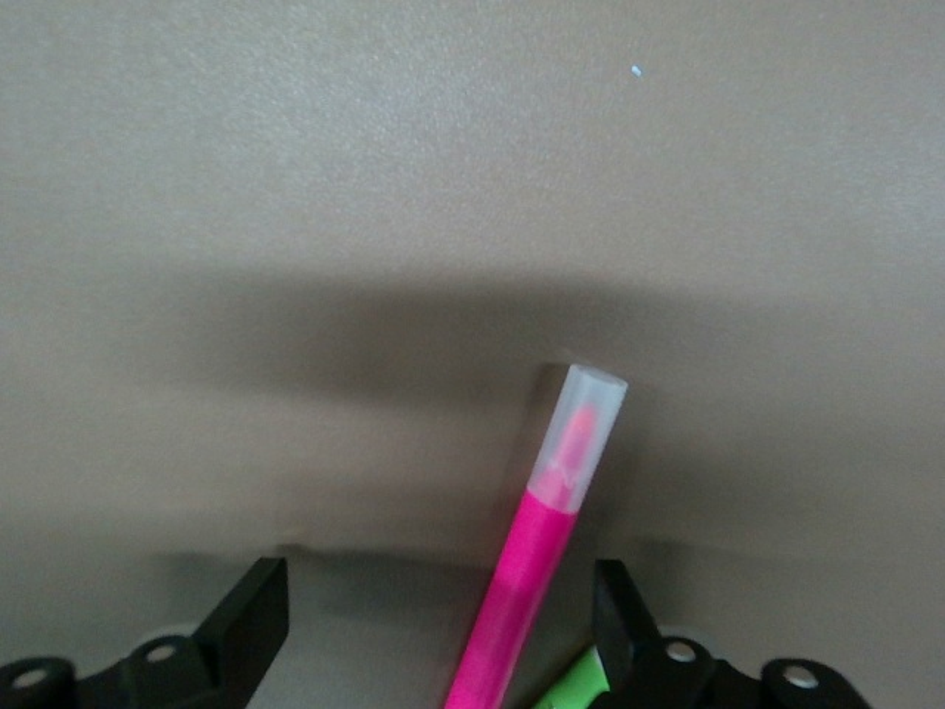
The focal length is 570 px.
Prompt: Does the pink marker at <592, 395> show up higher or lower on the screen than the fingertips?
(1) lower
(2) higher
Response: 2

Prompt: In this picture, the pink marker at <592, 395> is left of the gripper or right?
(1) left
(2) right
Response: 2

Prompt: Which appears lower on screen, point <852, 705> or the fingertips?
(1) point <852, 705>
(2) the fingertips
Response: 1

